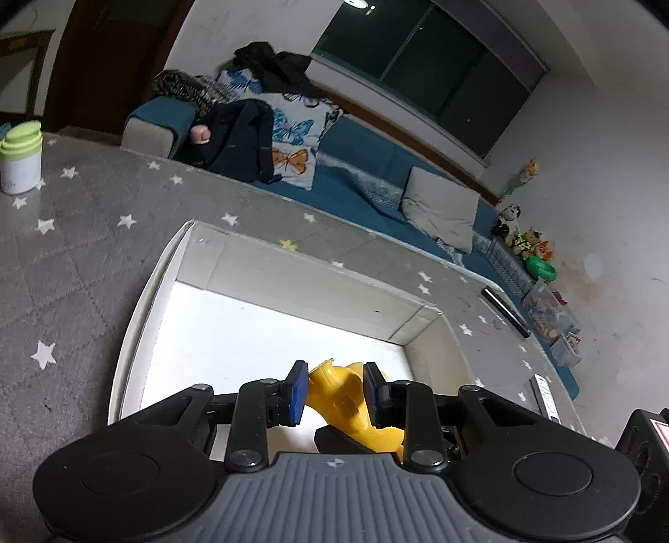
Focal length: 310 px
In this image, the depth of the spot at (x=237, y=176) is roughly 112.8 cm.
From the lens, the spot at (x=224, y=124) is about 94.9 cm away.
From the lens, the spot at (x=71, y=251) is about 21.3 cm away.
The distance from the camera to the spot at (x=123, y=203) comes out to 29.4 cm.
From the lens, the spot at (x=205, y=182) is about 41.6 cm away.
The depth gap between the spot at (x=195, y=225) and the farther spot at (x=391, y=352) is 13.1 cm.
